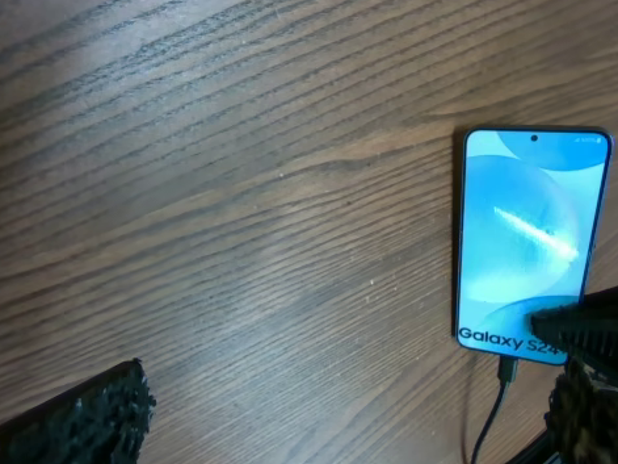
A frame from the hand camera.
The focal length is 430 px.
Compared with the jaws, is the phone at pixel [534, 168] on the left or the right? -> Right.
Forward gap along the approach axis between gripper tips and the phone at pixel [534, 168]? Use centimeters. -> About 15.7 cm.
